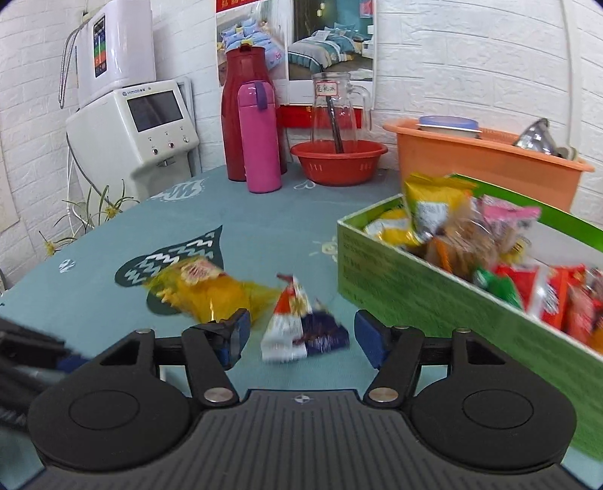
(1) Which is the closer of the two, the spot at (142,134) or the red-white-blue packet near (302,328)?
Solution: The red-white-blue packet near (302,328).
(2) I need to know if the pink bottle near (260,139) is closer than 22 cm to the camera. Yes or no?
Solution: No.
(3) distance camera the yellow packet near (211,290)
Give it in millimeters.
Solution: 188 mm.
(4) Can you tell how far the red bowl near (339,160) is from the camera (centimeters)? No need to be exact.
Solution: 44 cm.
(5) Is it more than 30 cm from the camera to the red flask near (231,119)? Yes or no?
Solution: Yes.
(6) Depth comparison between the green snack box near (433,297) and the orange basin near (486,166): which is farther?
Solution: The orange basin.
